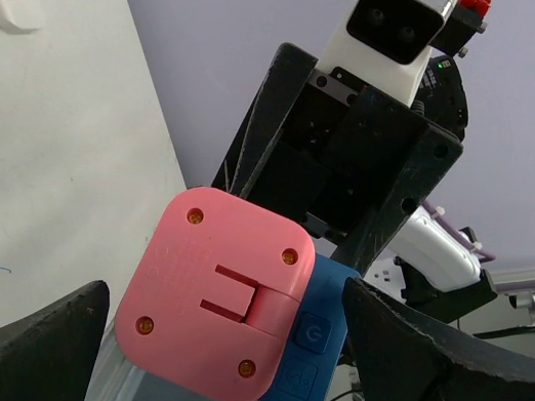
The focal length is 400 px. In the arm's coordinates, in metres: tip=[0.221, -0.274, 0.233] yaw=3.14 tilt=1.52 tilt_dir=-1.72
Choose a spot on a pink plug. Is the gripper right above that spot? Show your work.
Pink plug: at (216, 299)
Going straight down, the gripper lands: left of the picture
Error right in the picture ≈ -0.012 m, ignoring height (the point only appears right of the landing spot because of the viewpoint)
Error up in the picture ≈ -0.011 m
Picture right, in the arm's axes = (cos(yaw), sin(yaw)) = (cos(3.14), sin(3.14)) = (-1.000, 0.002)
Picture up, in the arm's axes = (-sin(yaw), cos(yaw)) = (-0.002, -1.000)
Move = error right × picture right + error up × picture up = -0.012 × (-1.000, 0.002) + (-0.011) × (-0.002, -1.000) = (0.012, 0.011) m
Goal = tip + move = (0.221, -0.274) + (0.012, 0.011) = (0.233, -0.263) m
Distance to move = √(0.012² + 0.011²) = 0.016 m
Lined up (within 0.02 m)? 0.016 < 0.02, so yes
